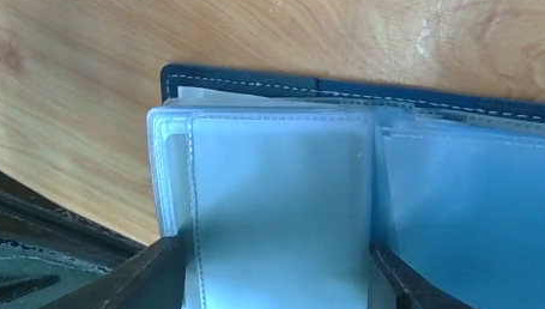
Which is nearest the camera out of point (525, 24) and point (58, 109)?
Point (525, 24)
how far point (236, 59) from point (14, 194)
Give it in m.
Approximately 0.074 m
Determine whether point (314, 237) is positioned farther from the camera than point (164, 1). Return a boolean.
False
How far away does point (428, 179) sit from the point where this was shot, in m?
Approximately 0.123 m
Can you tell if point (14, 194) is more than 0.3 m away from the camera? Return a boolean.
False
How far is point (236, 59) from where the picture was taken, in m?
Approximately 0.160 m
